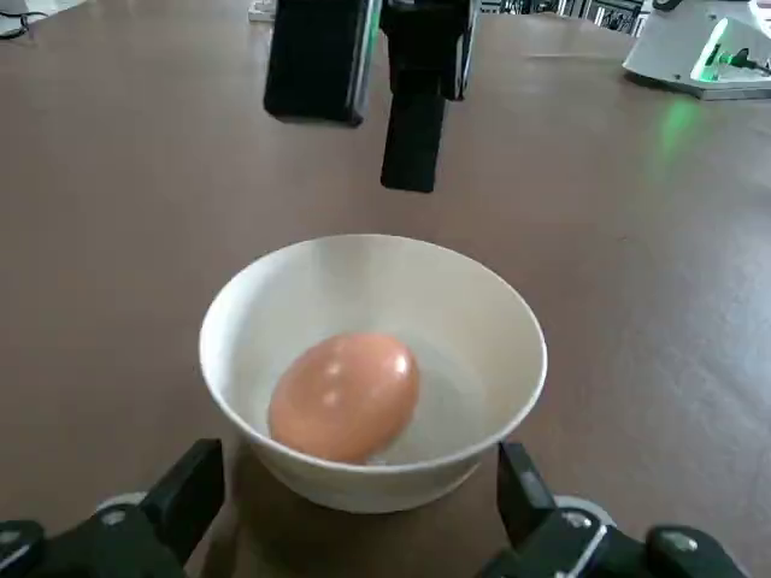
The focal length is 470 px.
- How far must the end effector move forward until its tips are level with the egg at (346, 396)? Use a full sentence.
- The axial distance from the jaws to the egg at (346, 396) is 0.8 centimeters.
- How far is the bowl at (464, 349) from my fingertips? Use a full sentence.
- The bowl at (464, 349) lies roughly 6.8 centimeters from the fingertips.
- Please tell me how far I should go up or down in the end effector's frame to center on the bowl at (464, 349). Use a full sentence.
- The up/down move of the end effector in its own frame that lines it up with the bowl at (464, 349) is 2.1 centimeters up.
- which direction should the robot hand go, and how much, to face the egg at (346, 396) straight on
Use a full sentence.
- The sideways and vertical offset from the gripper's axis to the egg at (346, 396) is 0.6 centimeters to the left and 1.5 centimeters up.
